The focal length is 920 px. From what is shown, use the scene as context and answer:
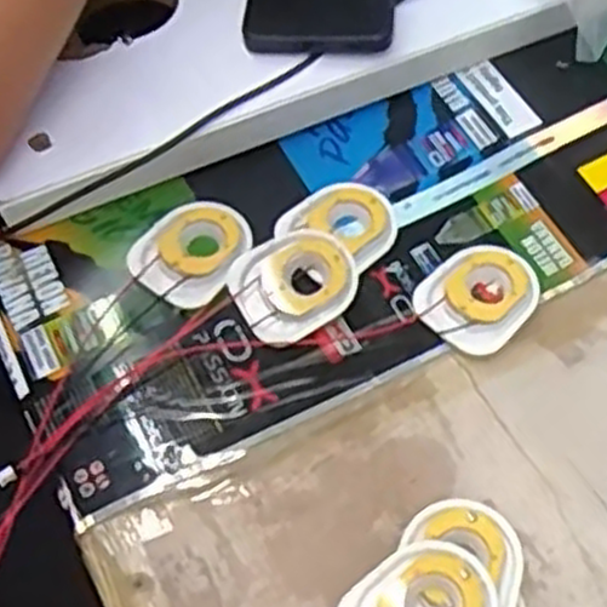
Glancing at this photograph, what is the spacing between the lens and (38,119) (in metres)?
0.46

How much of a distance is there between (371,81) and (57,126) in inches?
6.45

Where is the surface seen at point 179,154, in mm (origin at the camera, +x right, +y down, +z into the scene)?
(-62, -75, 465)

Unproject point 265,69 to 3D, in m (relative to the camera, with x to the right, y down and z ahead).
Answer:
(-0.019, -0.122, 0.477)

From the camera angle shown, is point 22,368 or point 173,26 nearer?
point 22,368

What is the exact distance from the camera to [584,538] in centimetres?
37.4

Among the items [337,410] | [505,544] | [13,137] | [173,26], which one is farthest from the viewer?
[173,26]

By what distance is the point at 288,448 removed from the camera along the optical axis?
40.1cm

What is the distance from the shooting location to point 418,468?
39.4cm

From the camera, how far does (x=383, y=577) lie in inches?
13.77

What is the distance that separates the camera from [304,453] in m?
0.40

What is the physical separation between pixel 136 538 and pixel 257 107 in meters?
0.22

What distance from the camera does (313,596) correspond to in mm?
370

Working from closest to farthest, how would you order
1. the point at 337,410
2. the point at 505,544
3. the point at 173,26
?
the point at 505,544
the point at 337,410
the point at 173,26

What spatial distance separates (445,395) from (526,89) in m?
0.19

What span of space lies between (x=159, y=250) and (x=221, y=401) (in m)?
0.08

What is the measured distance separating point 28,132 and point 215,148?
0.09 meters

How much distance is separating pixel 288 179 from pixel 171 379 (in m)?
0.14

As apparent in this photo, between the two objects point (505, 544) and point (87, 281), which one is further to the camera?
point (87, 281)

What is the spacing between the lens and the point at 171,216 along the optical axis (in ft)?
1.50

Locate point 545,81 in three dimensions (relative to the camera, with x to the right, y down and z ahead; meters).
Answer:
(0.134, -0.123, 0.498)

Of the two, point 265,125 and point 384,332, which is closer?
point 384,332

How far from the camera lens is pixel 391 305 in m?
0.44
